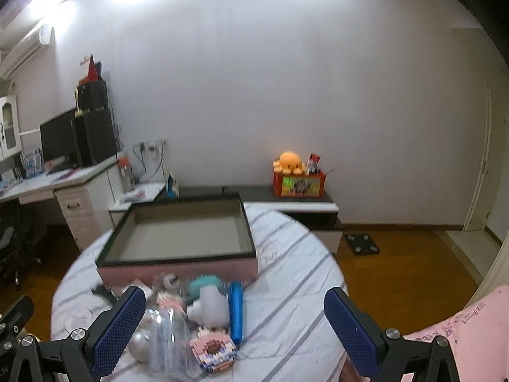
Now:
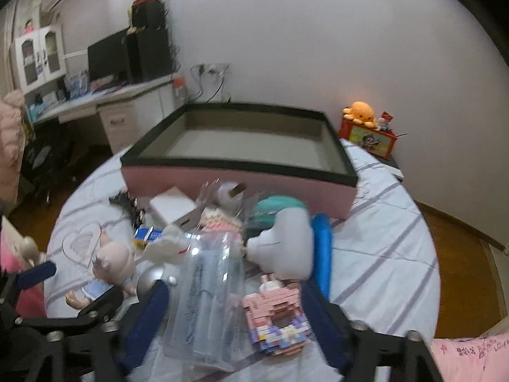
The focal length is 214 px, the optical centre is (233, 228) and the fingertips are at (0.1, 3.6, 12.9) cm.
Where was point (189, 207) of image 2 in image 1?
[148, 292]
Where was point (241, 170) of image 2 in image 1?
[176, 263]
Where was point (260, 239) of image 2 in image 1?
[193, 307]
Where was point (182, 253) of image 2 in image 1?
[149, 322]
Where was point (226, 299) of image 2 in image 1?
[176, 343]
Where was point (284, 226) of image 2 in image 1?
[205, 298]
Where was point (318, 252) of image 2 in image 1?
[232, 308]
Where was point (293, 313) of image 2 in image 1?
[220, 345]
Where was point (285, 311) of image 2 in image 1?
[216, 345]
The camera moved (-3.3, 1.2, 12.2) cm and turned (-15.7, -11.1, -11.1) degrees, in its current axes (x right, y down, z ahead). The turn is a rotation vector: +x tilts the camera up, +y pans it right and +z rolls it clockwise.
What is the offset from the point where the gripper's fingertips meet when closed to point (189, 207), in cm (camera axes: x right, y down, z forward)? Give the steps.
In image 1: (148, 292)
Lens distortion: too large to triangulate
Depth by eye ≈ 21.6 cm
Right of the camera = (x − centre x) × depth ÷ focal length = (189 − 233) × 21.6 ÷ 214 = -4.4 cm
Down from the camera = (y − centre y) × depth ÷ focal length = (207 − 228) × 21.6 ÷ 214 = -2.1 cm
From the fingertips = (right, down, depth) − fingertips = (-4.4, -2.1, 21.6) − (0.1, 3.6, 12.9) = (-4.5, -5.7, 8.7) cm
Would the fingertips close on that exact spot? no
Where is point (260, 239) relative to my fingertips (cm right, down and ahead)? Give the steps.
In image 1: (193, 307)
Lens distortion: too large to triangulate
Depth by eye ≈ 17.4 cm
Right of the camera = (x − centre x) × depth ÷ focal length = (260 − 233) × 17.4 ÷ 214 = 2.2 cm
Down from the camera = (y − centre y) × depth ÷ focal length = (239 − 228) × 17.4 ÷ 214 = 0.9 cm
From the fingertips = (right, down, depth) − fingertips = (2.2, 0.9, 17.4) − (0.1, 3.6, 12.9) = (2.1, -2.7, 4.5) cm
Would the fingertips close on that exact spot? no
